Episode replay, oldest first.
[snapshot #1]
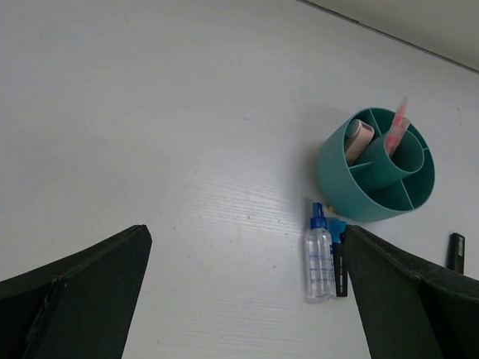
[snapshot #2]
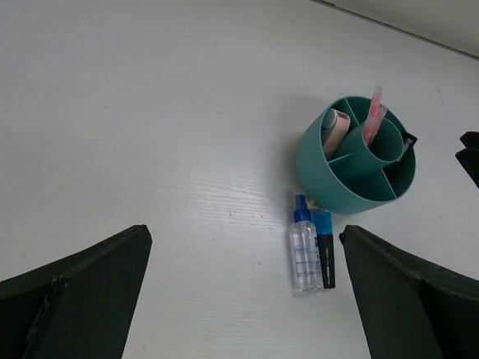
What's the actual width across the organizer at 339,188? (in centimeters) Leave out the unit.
16.4
